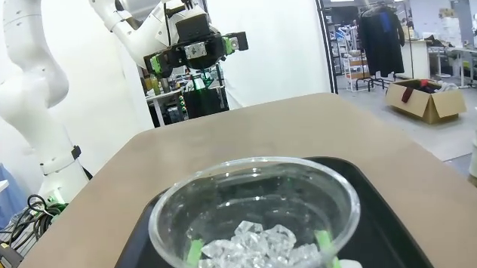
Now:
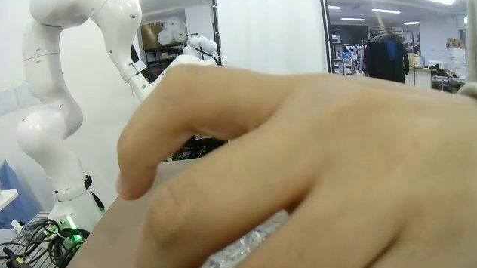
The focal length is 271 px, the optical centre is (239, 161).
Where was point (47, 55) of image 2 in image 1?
[28, 16]
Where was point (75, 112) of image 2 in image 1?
[59, 77]
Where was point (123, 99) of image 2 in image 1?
[115, 84]
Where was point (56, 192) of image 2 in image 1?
[41, 164]
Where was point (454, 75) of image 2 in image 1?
[450, 45]
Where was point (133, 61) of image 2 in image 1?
[118, 10]
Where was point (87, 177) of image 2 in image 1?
[75, 147]
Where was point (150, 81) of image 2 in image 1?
[136, 27]
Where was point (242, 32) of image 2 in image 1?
[232, 9]
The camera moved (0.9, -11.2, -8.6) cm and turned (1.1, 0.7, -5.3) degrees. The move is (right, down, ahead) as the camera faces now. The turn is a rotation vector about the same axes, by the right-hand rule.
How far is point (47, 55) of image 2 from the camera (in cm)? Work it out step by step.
Same point in image 1: (28, 16)
Lens distortion: too large to triangulate
Estimated depth: about 51.2 cm
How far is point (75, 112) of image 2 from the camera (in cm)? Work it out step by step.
Same point in image 1: (59, 77)
Lens distortion: too large to triangulate
Estimated depth: about 66.0 cm
